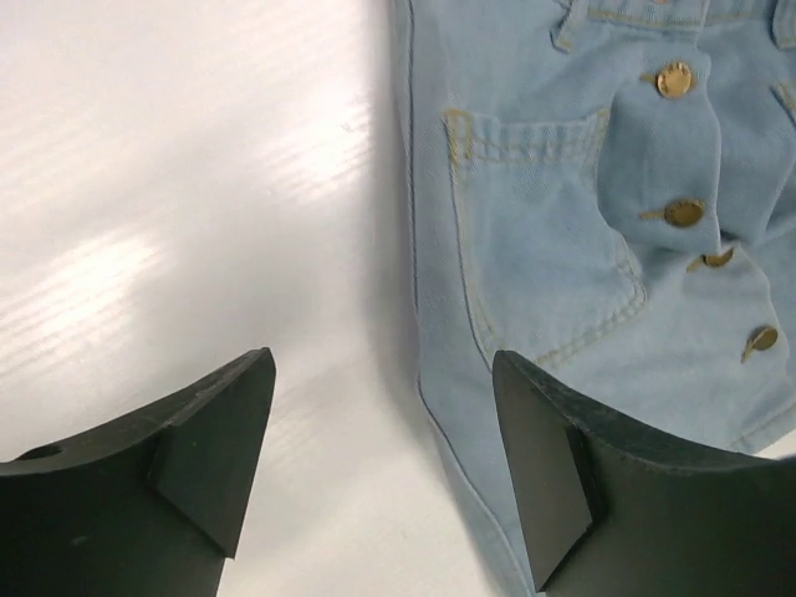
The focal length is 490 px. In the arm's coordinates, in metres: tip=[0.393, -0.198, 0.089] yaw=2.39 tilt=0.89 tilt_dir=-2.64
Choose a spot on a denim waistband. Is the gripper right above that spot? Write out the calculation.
Denim waistband: pixel (667, 21)
Where the gripper would land: (325, 327)
Error right in the image ≈ 0.192 m
Error up in the image ≈ 0.161 m
Image right, in the arm's axes = (cos(yaw), sin(yaw)) = (cos(2.39), sin(2.39)) = (-0.731, 0.683)
Image up, in the arm's axes = (-sin(yaw), cos(yaw)) = (-0.683, -0.731)
Move = error right × image right + error up × image up = 0.192 × (-0.731, 0.683) + 0.161 × (-0.683, -0.731) = (-0.250, 0.013) m
Goal = tip + move = (0.393, -0.198) + (-0.250, 0.013) = (0.143, -0.185) m
Distance to move = √((-0.250)² + 0.013²) = 0.250 m
Lined up (within 0.02 m)? 0.250 ≥ 0.02, so no
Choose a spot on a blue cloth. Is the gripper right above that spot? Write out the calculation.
Blue cloth: pixel (545, 139)
Where the gripper would land: (325, 327)
Error right in the image ≈ 0.106 m
Error up in the image ≈ 0.088 m
Image right, in the arm's axes = (cos(yaw), sin(yaw)) = (cos(2.39), sin(2.39)) = (-0.731, 0.683)
Image up, in the arm's axes = (-sin(yaw), cos(yaw)) = (-0.683, -0.731)
Move = error right × image right + error up × image up = 0.106 × (-0.731, 0.683) + 0.088 × (-0.683, -0.731) = (-0.138, 0.008) m
Goal = tip + move = (0.393, -0.198) + (-0.138, 0.008) = (0.255, -0.190) m
Distance to move = √((-0.138)² + 0.008²) = 0.138 m
Lined up (within 0.02 m)? 0.138 ≥ 0.02, so no
